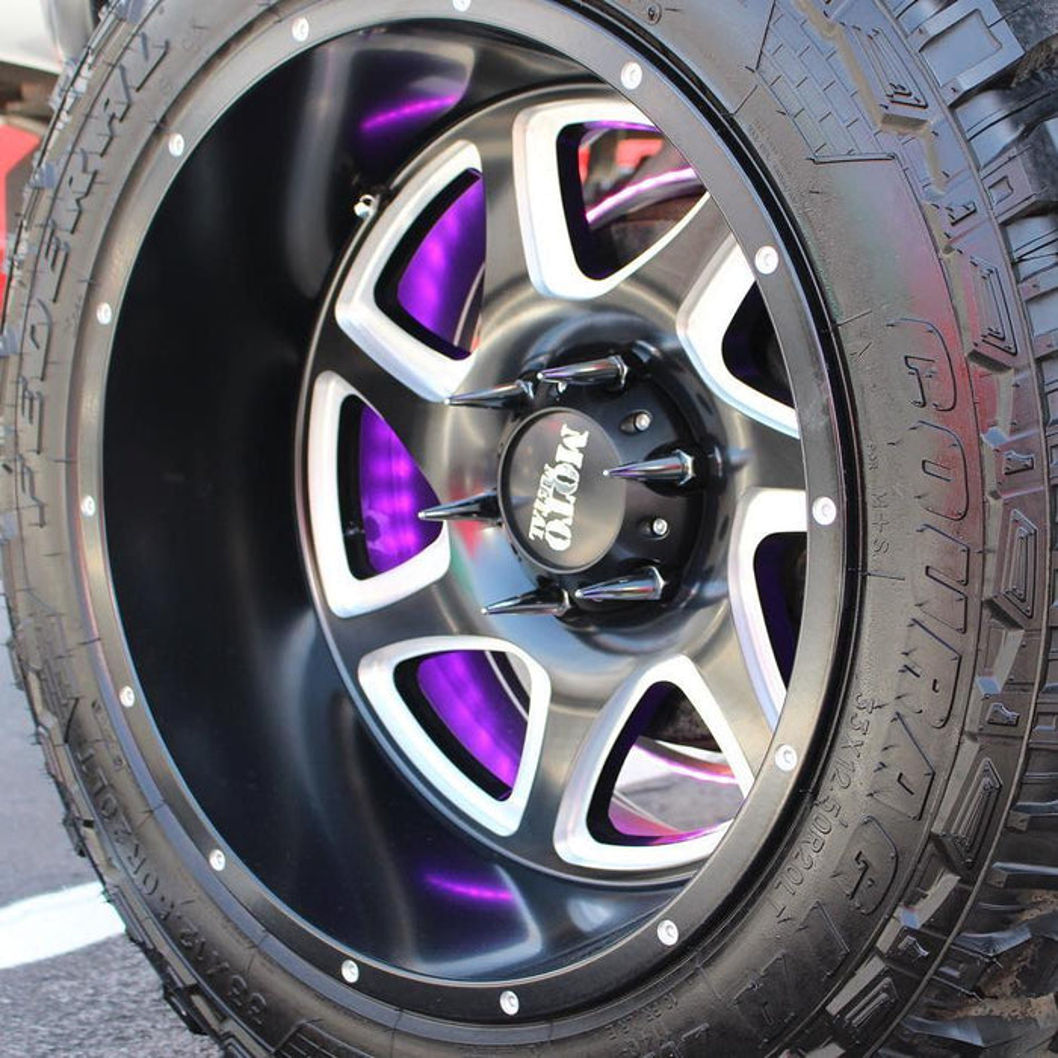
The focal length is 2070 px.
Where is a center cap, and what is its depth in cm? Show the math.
Pixel: (561, 490)
Opposite edges: (553, 410), (570, 572)
Size in pixels = sqrt((570 - 553)^2 + (572 - 410)^2) = 163 px
True size: about 9.7 cm
Distance from the camera = focal length * true size / size in pixels = 2070 * 9.7 / 163 = 123.2 cm
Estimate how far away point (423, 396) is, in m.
1.366
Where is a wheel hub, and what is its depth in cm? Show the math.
Pixel: (600, 481)
Opposite edges: (597, 360), (606, 608)
Size in pixels = sqrt((606 - 597)^2 + (608 - 360)^2) = 248 px
True size: about 14.6 cm
Distance from the camera = focal length * true size / size in pixels = 2070 * 14.6 / 248 = 121.9 cm
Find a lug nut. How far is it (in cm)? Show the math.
Pixel: (658, 470)
Opposite edges: (603, 473), (692, 467)
Size in pixels = sqrt((692 - 603)^2 + (473 - 467)^2) = 89 px
True size: about 5.1 cm
Distance from the camera = focal length * true size / size in pixels = 2070 * 5.1 / 89 = 118.6 cm
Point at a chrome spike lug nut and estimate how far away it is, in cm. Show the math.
Pixel: (624, 588)
Opposite edges: (573, 597), (664, 582)
Size in pixels = sqrt((664 - 573)^2 + (597 - 582)^2) = 92 px
True size: about 5.4 cm
Distance from the camera = focal length * true size / size in pixels = 2070 * 5.4 / 92 = 121.5 cm
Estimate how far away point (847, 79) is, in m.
0.978
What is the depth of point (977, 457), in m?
0.950
